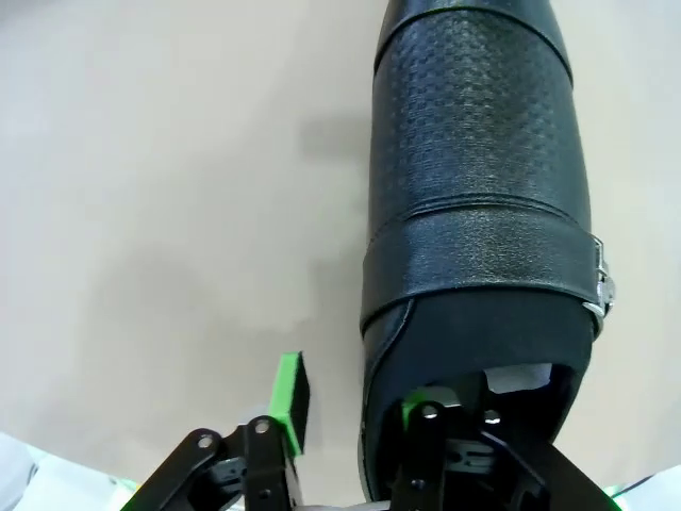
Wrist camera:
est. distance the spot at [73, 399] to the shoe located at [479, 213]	268 mm.
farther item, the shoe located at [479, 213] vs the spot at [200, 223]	The spot at [200, 223].
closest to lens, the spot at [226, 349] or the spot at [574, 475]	The spot at [574, 475].
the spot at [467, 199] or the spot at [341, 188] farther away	The spot at [341, 188].
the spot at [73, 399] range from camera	207 mm.
